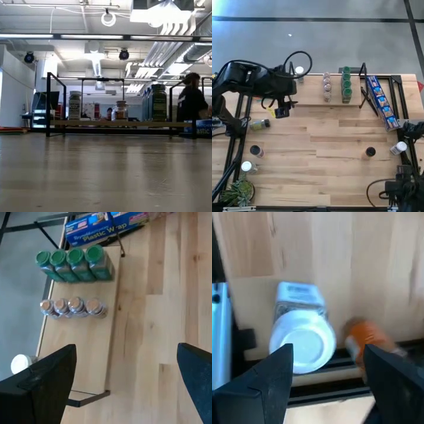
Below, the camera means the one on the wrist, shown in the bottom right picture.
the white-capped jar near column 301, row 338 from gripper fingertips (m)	0.029
